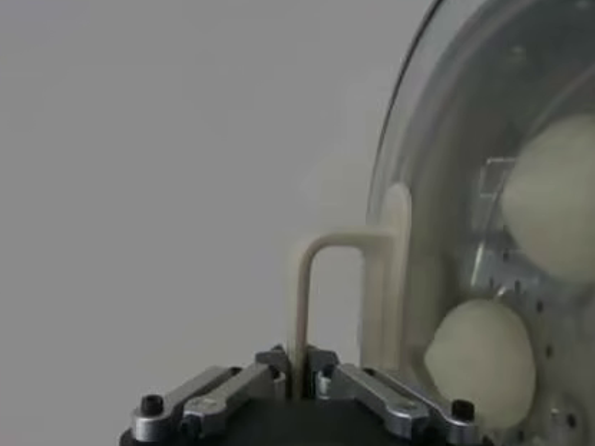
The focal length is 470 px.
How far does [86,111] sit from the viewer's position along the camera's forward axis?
1.494 feet

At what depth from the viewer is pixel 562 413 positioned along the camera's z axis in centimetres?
24.0

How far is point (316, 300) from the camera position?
50.3 centimetres

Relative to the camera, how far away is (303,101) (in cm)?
48.7

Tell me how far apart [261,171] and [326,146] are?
72mm

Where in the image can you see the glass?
(446,103)

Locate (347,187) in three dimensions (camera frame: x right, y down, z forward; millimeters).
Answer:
(52, -37, 500)

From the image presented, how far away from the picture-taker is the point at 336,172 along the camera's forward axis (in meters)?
0.498

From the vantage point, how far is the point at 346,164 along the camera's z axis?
1.636 feet

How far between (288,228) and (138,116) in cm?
18.8

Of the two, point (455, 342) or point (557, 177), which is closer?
point (557, 177)

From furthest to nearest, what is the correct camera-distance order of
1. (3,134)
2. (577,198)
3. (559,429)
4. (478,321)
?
(3,134) > (478,321) > (559,429) > (577,198)

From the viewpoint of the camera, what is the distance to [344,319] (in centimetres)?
50.3

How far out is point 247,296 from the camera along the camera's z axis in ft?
1.612

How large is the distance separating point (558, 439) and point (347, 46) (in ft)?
1.286

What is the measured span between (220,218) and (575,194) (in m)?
0.347

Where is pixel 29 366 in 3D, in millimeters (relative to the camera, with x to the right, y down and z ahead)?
(-278, 148, 468)

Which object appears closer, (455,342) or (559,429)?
(559,429)
